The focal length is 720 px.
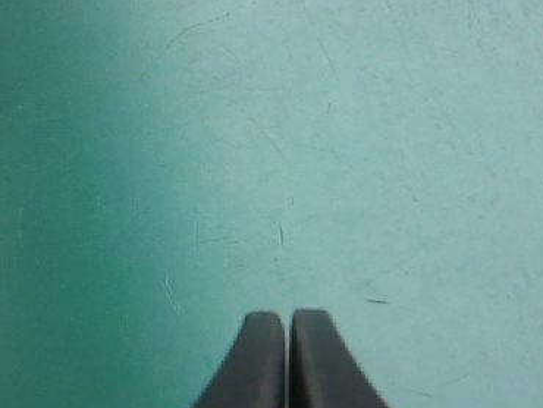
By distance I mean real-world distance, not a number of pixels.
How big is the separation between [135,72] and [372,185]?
13.1 cm

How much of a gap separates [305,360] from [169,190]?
0.243 metres

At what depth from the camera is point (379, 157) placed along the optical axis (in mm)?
342

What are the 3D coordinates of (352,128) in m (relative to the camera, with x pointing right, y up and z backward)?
(0.039, 0.037, -0.349)

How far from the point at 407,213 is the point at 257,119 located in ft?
0.279

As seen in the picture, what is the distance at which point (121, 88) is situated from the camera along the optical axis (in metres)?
0.357

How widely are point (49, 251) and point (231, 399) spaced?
0.820 feet

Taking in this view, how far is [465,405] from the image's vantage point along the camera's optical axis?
0.294 m

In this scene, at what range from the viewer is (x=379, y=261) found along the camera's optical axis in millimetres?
320

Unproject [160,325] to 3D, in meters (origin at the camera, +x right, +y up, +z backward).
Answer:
(-0.046, -0.051, -0.307)

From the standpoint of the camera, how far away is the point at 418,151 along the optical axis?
1.127ft

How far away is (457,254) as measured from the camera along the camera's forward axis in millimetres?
321

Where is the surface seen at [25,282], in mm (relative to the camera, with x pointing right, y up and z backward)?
(-105, -33, -315)

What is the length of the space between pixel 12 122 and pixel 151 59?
0.073m

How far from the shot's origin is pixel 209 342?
304 mm

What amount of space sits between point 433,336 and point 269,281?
0.073 m

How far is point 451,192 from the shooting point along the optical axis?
33.4 cm

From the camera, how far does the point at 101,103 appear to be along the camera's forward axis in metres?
0.354
